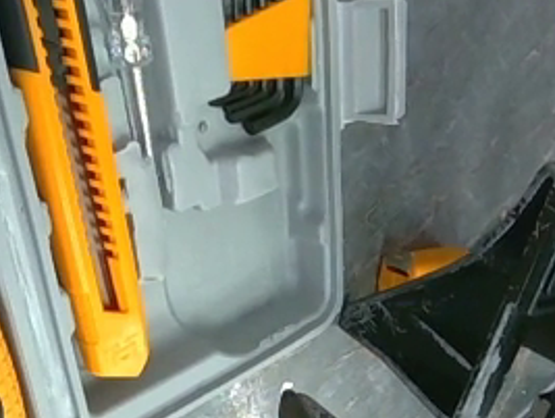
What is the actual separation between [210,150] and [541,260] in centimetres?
11.4

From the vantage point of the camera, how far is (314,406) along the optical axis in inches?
5.41

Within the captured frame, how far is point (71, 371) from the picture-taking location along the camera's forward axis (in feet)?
0.775

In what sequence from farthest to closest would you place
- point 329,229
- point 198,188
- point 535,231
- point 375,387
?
point 375,387, point 329,229, point 535,231, point 198,188

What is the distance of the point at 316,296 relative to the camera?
319 millimetres

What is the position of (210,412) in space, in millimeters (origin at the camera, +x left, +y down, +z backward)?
(27, 82, -324)

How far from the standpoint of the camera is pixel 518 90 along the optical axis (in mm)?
416

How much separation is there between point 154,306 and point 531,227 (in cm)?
13.0

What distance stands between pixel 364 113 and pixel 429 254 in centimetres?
12.1

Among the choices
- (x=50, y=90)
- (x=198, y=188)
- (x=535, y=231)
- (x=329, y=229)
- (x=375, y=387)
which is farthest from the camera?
(x=375, y=387)

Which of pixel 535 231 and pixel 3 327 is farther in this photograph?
pixel 535 231

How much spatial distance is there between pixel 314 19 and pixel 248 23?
27 millimetres

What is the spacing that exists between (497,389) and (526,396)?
0.238m

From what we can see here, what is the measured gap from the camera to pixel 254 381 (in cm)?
33.6

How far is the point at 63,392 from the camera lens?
236 mm

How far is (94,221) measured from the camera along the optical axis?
0.236 meters

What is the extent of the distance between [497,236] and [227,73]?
0.113m

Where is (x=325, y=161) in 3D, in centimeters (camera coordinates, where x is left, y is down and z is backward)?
(-1.6, -1.6, -29.7)

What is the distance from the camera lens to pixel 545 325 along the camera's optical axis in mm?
301

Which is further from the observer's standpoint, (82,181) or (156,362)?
(156,362)

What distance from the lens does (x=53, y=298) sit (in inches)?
8.88

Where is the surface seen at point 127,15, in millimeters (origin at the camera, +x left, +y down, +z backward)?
(42, -54, -233)

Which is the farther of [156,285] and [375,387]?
[375,387]
